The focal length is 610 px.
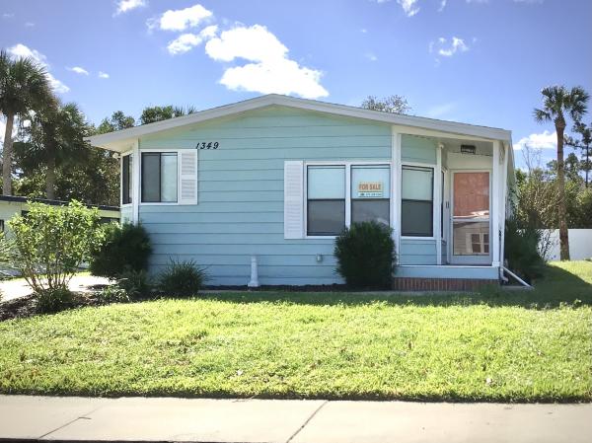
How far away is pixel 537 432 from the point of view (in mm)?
4711

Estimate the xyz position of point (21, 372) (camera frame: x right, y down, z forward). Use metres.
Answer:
(-3.06, 1.68, 6.75)

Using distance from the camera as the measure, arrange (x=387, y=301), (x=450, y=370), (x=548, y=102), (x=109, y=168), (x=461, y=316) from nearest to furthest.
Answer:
(x=450, y=370)
(x=461, y=316)
(x=387, y=301)
(x=548, y=102)
(x=109, y=168)

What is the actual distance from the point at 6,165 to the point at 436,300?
74.3ft

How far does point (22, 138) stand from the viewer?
29016mm

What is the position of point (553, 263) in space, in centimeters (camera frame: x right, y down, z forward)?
(816, 135, 1923)

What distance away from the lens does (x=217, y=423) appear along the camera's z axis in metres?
5.19

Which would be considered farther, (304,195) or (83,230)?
(304,195)

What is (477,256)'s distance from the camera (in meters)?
14.5

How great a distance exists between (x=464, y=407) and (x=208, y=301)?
5.60 meters

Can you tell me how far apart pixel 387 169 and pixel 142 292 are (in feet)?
17.9

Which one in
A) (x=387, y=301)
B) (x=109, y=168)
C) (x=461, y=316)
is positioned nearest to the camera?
(x=461, y=316)

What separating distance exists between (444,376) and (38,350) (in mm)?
4860

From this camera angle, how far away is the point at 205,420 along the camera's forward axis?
17.3ft

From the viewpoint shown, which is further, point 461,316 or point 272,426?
point 461,316

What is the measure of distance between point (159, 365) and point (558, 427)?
408 cm

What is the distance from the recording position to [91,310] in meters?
9.51

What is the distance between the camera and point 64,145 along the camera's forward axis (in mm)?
28953

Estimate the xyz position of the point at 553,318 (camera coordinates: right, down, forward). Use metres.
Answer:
(3.44, 1.29, 8.11)

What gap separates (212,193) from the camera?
1301cm

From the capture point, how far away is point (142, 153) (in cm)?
1334

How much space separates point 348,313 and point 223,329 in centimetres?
187

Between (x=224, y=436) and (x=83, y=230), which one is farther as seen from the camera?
(x=83, y=230)
